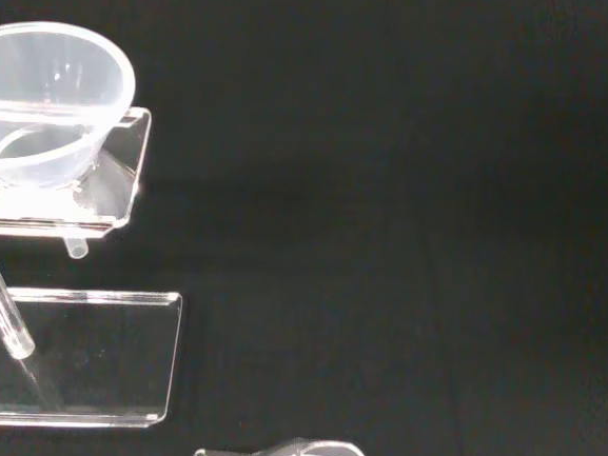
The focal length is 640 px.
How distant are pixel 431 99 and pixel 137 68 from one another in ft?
0.958

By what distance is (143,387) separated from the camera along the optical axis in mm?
423

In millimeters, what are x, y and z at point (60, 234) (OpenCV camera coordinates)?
(-105, 3, 281)

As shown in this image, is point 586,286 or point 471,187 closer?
point 586,286

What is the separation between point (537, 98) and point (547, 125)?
4.2 centimetres

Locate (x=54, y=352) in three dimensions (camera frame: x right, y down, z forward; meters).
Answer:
(-0.166, 0.083, 0.434)

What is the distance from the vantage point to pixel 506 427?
0.423m

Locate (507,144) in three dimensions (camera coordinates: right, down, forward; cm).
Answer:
(19.1, -7.8, 60.5)

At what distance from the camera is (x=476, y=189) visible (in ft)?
1.854

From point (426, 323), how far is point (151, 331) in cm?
19.6

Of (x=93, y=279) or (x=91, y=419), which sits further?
(x=93, y=279)

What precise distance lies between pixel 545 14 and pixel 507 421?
528 mm

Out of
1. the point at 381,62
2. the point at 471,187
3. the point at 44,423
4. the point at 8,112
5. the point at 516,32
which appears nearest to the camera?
the point at 8,112

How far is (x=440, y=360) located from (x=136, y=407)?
0.679 feet

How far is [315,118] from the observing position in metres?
0.611

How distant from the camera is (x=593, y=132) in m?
0.627

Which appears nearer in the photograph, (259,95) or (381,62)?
(259,95)

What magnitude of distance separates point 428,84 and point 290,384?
0.365m

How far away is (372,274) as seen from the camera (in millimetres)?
496

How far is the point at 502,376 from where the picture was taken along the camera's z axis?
44.7cm

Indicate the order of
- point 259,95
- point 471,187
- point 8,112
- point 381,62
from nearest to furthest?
point 8,112 → point 471,187 → point 259,95 → point 381,62

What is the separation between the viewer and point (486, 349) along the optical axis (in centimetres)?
46.1

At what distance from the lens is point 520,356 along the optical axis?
1.505ft
